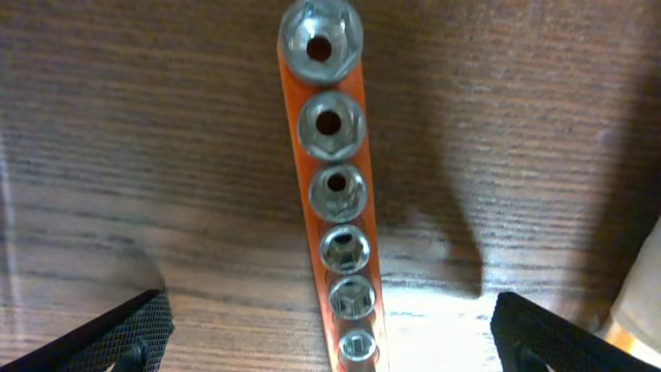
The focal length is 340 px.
Where along the depth axis is the surface at (548, 127), counting from the camera? -> about 9.1 cm
distance the surface at (246, 78) and the surface at (348, 152) -> about 3.4 cm
Tell me the distance from the viewpoint to the surface at (246, 78). -> about 8.4 cm
